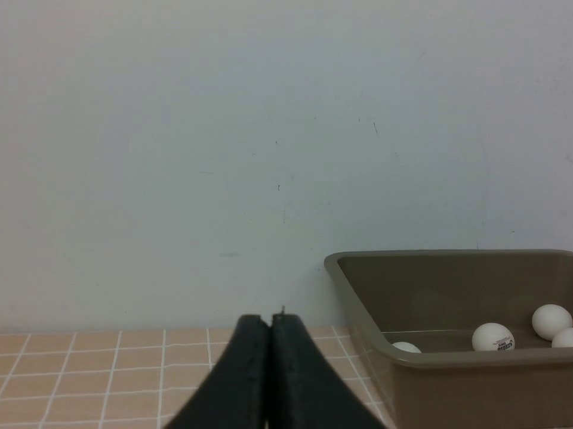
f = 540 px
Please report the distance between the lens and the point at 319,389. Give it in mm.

84 millimetres

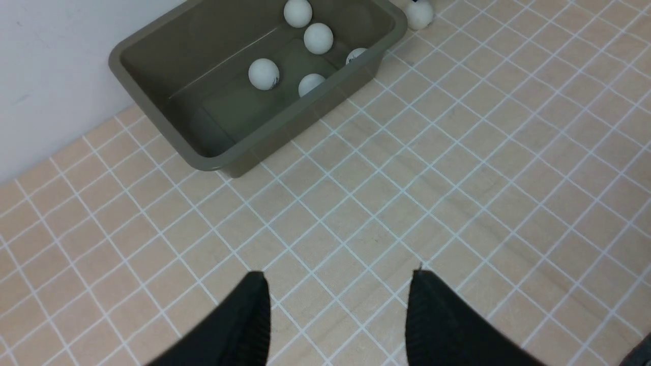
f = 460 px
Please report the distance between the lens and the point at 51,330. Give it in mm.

490 millimetres

